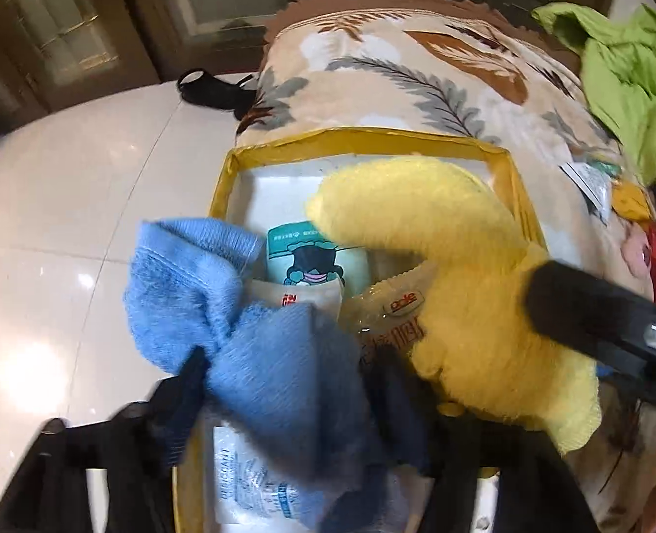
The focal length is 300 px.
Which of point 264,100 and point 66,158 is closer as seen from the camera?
point 264,100

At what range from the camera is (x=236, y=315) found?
0.110 meters

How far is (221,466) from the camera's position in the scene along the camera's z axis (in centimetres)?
12.7

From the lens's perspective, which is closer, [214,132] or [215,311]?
[215,311]

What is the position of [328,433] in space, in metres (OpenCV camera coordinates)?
(0.002, 0.056, 0.092)

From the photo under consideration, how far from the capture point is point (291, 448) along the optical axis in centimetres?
8.5

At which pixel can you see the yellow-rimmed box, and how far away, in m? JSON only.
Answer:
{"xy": [365, 135], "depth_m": 0.166}

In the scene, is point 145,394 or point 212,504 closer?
point 212,504

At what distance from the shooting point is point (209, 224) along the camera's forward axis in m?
0.149

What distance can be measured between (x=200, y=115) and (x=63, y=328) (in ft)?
2.548

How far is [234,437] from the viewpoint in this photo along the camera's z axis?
13.4 centimetres

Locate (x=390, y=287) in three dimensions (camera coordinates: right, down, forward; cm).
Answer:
(3.0, 1.0, 14.3)

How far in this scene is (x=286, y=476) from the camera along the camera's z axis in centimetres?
8.6

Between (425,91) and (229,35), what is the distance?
96.5cm

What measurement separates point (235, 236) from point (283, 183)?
0.063 metres

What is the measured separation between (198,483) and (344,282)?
13.5 cm

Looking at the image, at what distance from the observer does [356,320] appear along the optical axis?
14.3 centimetres

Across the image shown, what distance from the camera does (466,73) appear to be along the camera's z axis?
0.834 feet
